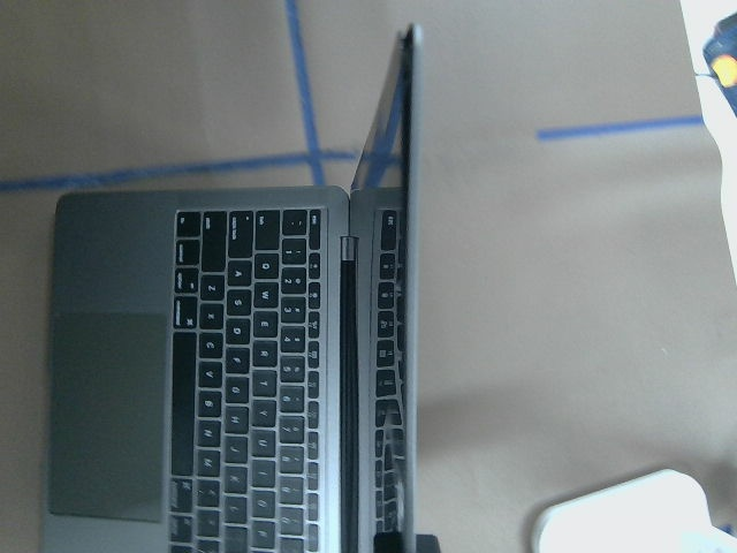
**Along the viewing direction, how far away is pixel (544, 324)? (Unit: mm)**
471

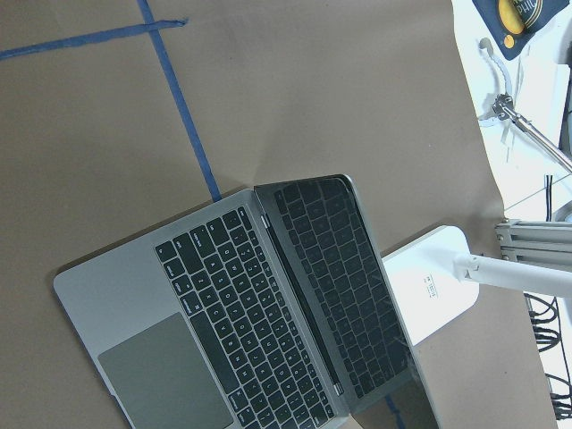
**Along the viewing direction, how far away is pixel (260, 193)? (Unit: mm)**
454

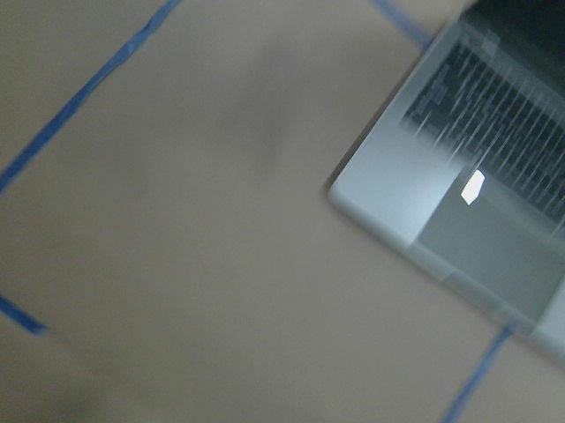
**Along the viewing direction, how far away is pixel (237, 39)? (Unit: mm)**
347

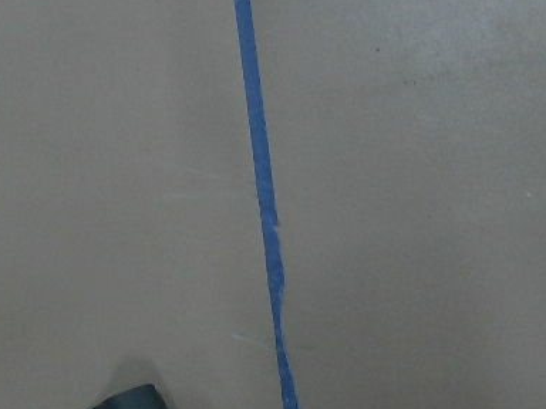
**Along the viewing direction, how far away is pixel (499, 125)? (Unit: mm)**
347

